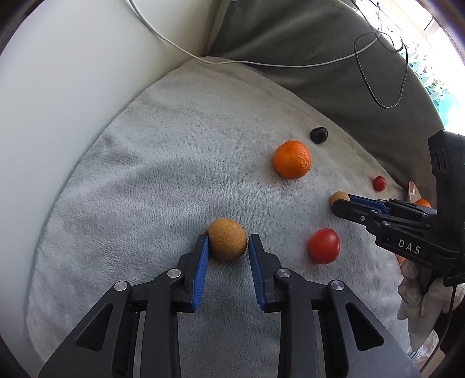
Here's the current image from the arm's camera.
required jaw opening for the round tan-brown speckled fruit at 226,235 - 2.5cm
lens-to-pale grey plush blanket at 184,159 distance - 14.3cm
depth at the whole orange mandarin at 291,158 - 14.8cm
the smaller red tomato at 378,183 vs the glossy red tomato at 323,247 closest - The glossy red tomato
